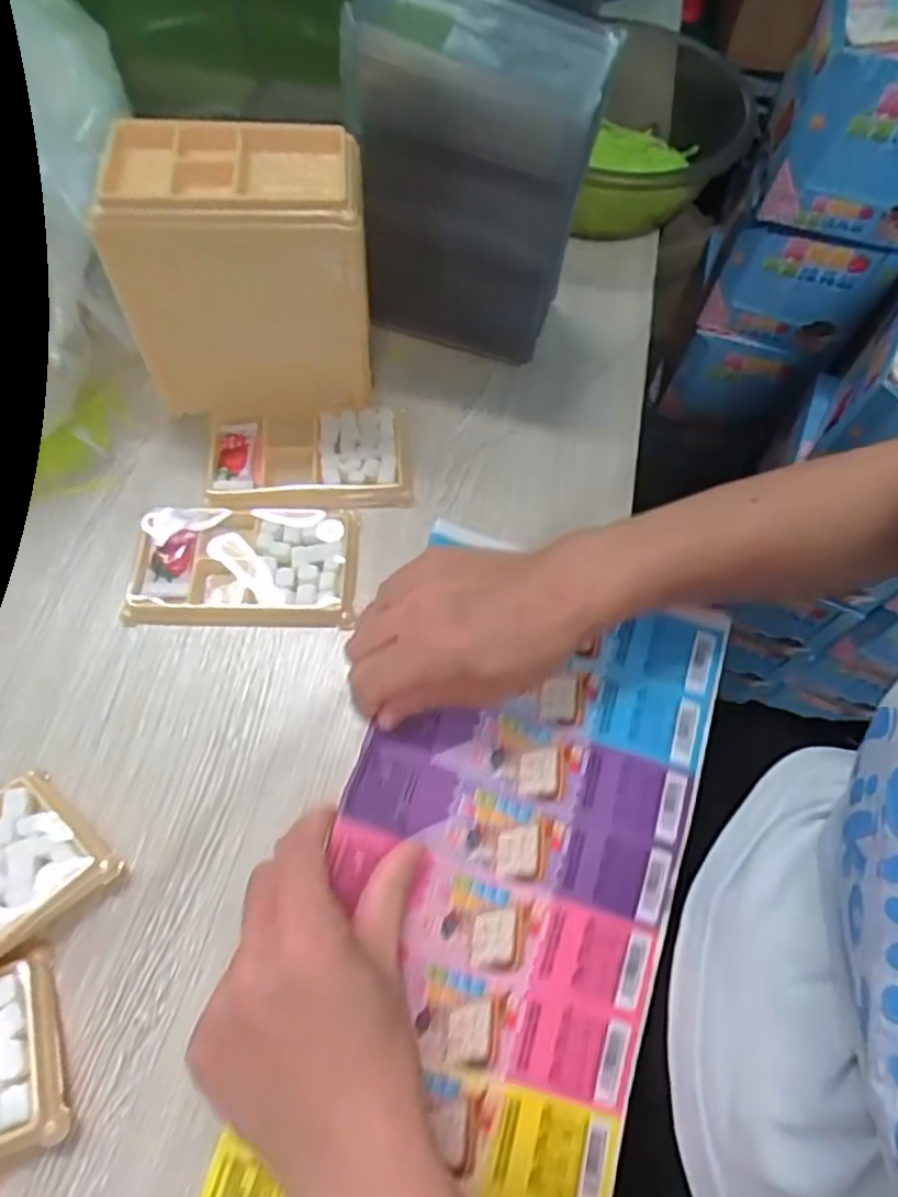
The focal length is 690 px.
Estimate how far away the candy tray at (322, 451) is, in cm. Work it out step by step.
Edges: (208, 458), (408, 458)
Real size ≈ 13.3 cm
Size in the image = 408 - 208 = 200 px
Distance from the camera = focal length * real size / size in the image = 690 * 13.3 / 200 = 45.9 cm
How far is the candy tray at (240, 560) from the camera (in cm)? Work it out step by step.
Edges: (134, 567), (356, 572)
Real size ≈ 13.7 cm
Size in the image = sqrt((356 - 134)^2 + (572 - 567)^2) = 222 px
Distance from the camera = focal length * real size / size in the image = 690 * 13.7 / 222 = 42.6 cm
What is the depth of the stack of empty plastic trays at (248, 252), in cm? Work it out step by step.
Edges: (230, 122), (230, 420)
Real size ≈ 18.7 cm
Size in the image = 420 - 122 = 298 px
Distance from the camera = focal length * real size / size in the image = 690 * 18.7 / 298 = 43.3 cm
